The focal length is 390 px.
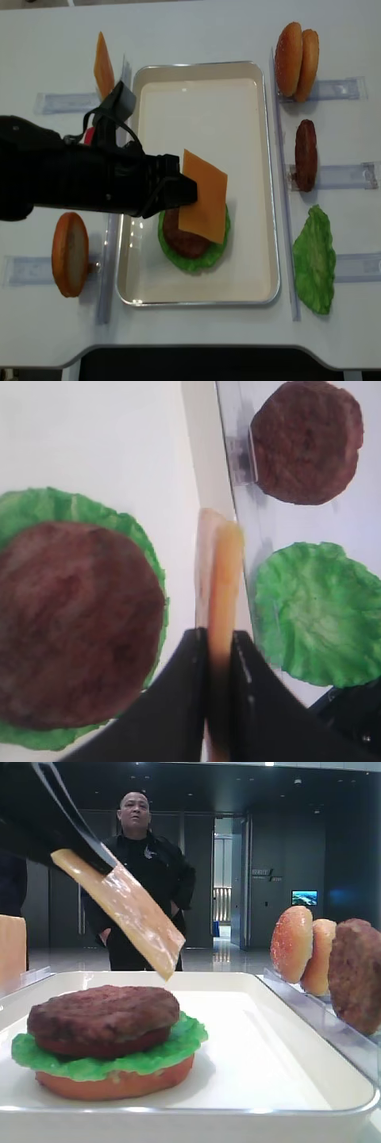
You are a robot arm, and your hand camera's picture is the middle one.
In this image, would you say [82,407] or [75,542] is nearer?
[75,542]

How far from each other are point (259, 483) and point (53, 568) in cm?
19.4

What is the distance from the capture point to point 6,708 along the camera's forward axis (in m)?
0.16

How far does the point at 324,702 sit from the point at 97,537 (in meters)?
0.33

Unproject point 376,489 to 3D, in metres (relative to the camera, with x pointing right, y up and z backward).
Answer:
(0.242, 0.107, -0.501)

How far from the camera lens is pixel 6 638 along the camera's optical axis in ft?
0.52

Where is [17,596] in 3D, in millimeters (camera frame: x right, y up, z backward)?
(-67, -9, -161)

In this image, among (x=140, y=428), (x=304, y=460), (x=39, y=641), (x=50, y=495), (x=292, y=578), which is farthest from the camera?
(x=292, y=578)

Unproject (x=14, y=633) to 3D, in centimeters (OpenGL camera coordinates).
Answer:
(-6.8, -2.4, -16.0)

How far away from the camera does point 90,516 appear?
0.20 meters

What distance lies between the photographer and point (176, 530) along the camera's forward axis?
0.27m

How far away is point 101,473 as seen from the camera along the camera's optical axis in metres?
0.23

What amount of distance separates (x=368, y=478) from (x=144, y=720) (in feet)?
1.62

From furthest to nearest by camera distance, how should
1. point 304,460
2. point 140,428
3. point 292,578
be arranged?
point 292,578, point 304,460, point 140,428

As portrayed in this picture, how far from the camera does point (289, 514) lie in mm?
371

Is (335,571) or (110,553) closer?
(110,553)

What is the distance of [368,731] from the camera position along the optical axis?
440mm

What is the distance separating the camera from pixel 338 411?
0.839 feet

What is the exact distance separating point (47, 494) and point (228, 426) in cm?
17.2

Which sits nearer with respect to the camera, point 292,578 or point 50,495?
point 50,495

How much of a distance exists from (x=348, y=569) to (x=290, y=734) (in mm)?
240

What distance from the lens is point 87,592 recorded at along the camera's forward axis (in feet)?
0.59
